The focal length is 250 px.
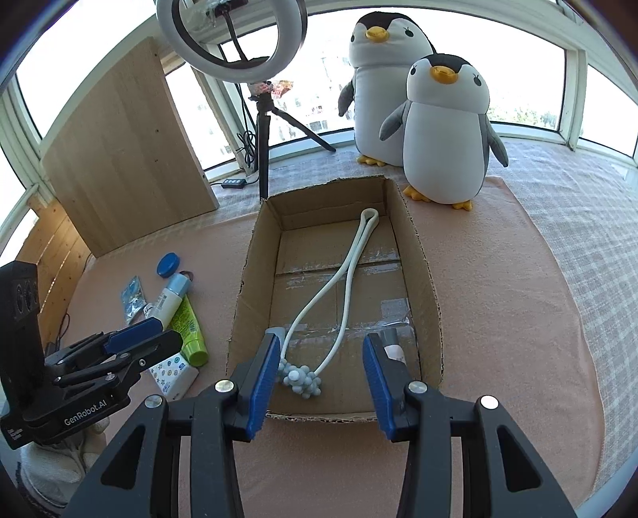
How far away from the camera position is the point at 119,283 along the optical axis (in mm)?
421

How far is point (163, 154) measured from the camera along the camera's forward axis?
360mm

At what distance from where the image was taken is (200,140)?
482 millimetres

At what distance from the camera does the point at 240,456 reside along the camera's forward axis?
0.192 meters

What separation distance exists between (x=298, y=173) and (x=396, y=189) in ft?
0.822

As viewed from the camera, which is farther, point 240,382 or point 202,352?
point 202,352

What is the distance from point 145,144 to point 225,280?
336 millimetres

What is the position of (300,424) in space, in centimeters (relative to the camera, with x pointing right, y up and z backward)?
(-1.9, -13.9, -20.3)

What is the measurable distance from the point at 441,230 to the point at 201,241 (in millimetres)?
387

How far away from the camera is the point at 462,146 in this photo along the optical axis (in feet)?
0.730

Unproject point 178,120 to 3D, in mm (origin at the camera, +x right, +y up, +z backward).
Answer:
(-254, 279, -320)

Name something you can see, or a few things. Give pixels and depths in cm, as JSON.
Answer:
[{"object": "white looped massager", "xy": [339, 279], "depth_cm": 27.8}, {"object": "tripod", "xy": [263, 132], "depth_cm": 35.5}]

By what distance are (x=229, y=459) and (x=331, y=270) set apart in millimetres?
250

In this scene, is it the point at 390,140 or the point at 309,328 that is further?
the point at 390,140

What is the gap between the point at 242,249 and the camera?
14.15 inches

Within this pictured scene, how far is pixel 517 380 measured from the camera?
0.545 feet

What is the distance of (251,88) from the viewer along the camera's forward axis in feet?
0.969

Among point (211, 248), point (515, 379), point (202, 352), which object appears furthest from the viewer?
point (211, 248)
